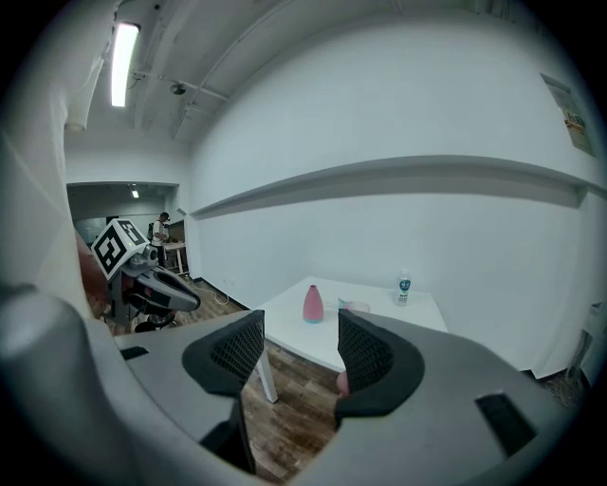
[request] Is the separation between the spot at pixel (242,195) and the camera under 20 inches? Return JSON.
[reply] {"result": false}
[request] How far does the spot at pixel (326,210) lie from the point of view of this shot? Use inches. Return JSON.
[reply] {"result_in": 40.0}
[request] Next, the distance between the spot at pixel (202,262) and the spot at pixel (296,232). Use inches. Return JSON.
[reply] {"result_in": 106.6}
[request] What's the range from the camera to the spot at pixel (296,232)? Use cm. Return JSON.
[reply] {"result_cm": 119.4}
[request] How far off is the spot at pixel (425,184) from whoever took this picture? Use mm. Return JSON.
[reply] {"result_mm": 631}
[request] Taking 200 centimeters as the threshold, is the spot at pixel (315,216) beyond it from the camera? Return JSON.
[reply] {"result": false}
